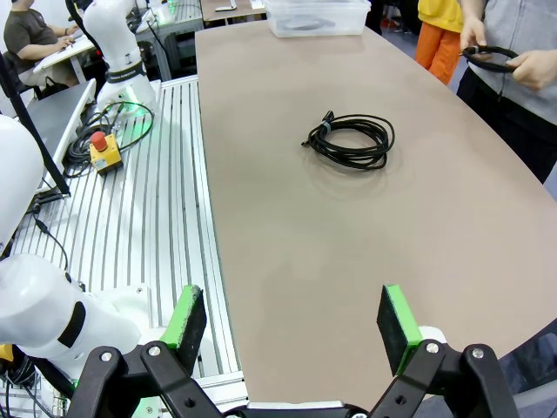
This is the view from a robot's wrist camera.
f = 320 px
Question: Depth estimate for the red emergency-stop button near column 104, row 151, please.
Options: 699 mm | 318 mm
Answer: 699 mm

Question: Quick one: depth of the spot at pixel column 271, row 24?
Options: 853 mm | 1668 mm
Answer: 853 mm

Question: Where along the depth axis is the spot at pixel column 309, row 373, counting from the camera?
Options: 530 mm | 299 mm | 1661 mm | 938 mm
Answer: 299 mm

Question: Given the spot at pixel column 281, row 219 and the spot at pixel column 110, row 232, return the one farther from the camera.
Options: the spot at pixel column 110, row 232 | the spot at pixel column 281, row 219
Answer: the spot at pixel column 110, row 232

Question: How far is the spot at pixel column 426, row 175 from me, looking through this camera?
Options: 45 mm | 215 mm | 98 mm | 472 mm
Answer: 472 mm

Question: Please verify whether the lens is less than 300 mm from the spot at pixel column 198, row 192.
Options: Yes | No
Answer: No

